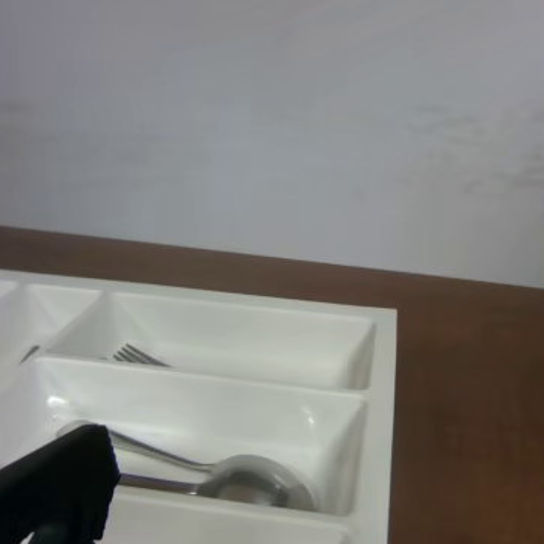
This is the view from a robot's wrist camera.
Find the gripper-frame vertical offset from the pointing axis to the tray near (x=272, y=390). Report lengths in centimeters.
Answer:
down 14 centimeters
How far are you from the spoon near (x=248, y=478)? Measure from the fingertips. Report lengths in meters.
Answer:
0.24 meters
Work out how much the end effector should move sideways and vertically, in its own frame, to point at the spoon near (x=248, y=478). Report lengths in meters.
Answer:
left 0.06 meters / down 0.18 meters
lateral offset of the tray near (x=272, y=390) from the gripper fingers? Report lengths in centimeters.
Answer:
left 5 centimeters
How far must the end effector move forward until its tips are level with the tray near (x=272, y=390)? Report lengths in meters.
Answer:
0.20 meters
